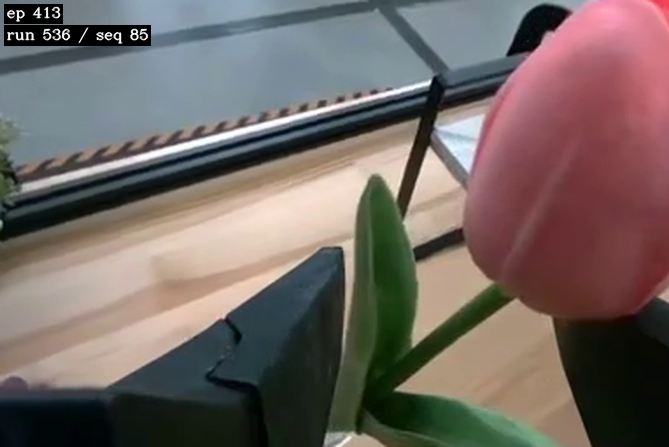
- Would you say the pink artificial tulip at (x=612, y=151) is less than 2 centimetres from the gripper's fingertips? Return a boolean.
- False
